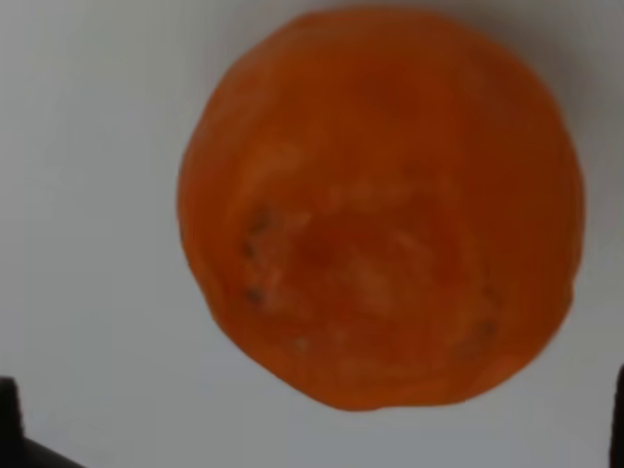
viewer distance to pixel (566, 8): 7 inches
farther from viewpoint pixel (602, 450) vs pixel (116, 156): Pixel (602, 450)
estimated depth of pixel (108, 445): 10 inches
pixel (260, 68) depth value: 6 inches
